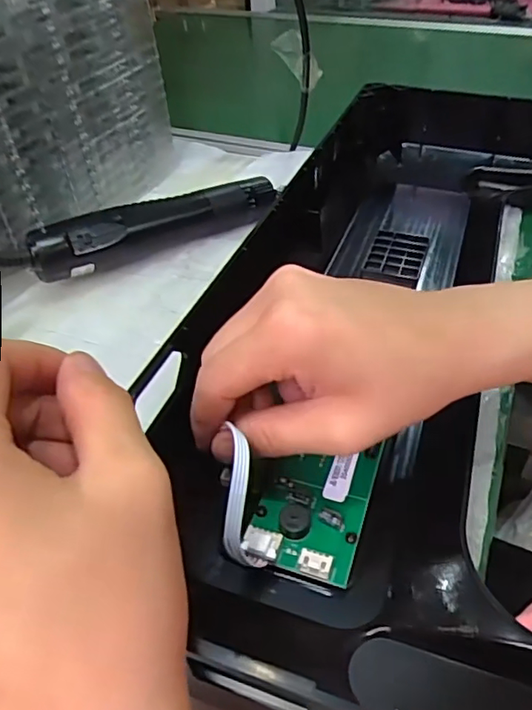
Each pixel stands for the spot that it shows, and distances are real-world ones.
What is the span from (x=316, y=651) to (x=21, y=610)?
12.9 centimetres

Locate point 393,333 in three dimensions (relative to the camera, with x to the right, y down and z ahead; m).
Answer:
(0.047, -0.008, 0.206)

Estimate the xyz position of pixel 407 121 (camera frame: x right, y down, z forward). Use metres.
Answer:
(0.125, -0.207, 0.494)

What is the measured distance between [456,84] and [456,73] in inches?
1.04

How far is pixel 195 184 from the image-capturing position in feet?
1.80

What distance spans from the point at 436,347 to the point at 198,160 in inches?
16.84

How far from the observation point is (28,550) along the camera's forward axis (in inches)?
4.77

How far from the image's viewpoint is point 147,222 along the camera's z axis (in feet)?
1.35

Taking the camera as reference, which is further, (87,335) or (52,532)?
(87,335)

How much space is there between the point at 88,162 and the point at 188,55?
1.11m

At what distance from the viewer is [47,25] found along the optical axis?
38.2 centimetres

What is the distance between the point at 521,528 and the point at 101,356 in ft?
2.13

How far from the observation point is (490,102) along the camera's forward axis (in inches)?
18.51

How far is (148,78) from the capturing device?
496mm

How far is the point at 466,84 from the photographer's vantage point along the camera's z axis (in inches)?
41.05

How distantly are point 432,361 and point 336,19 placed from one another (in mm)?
1116

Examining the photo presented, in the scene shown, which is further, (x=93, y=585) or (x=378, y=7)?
(x=378, y=7)

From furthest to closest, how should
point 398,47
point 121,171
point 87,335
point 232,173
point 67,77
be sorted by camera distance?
point 398,47, point 232,173, point 121,171, point 67,77, point 87,335

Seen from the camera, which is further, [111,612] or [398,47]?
[398,47]

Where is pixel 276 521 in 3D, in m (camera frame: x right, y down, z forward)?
(0.004, 0.071, 0.239)

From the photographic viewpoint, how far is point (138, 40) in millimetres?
487

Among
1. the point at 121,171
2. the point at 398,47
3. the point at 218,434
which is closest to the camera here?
the point at 218,434

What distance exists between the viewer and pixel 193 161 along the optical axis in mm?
566
